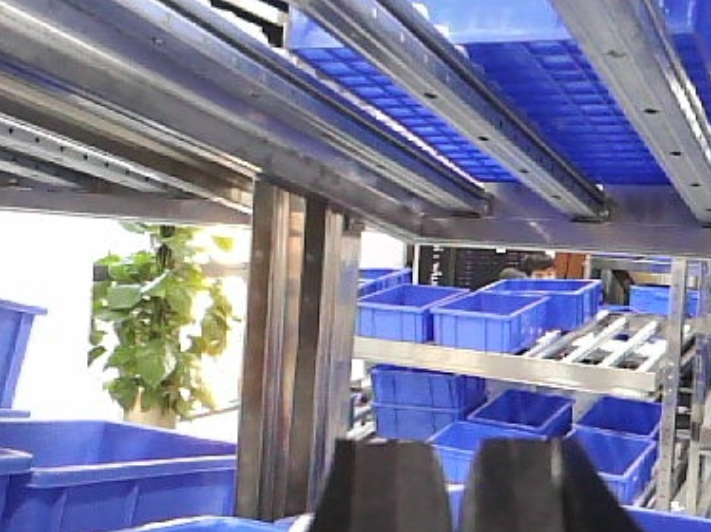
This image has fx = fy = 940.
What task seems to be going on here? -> Probably handling bins on storage racks
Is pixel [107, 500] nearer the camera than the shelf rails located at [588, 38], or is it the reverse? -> That would be the shelf rails located at [588, 38].
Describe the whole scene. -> Metal racks hold many blue plastic bins on several levels, with metal rails running overhead. A leafy green plant stands in front of a bright background on the left. Two dark gripper fingers show at the bottom, and part of a person's head is visible behind the racks.
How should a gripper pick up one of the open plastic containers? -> Grip it firmly by the rim and keep it level
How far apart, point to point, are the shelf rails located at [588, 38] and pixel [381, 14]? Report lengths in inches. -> About 4.7 inches apart.
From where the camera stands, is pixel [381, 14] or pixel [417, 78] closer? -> I'd say pixel [381, 14].
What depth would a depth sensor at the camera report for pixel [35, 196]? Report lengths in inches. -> It's roughly 54.7 inches from the lens.
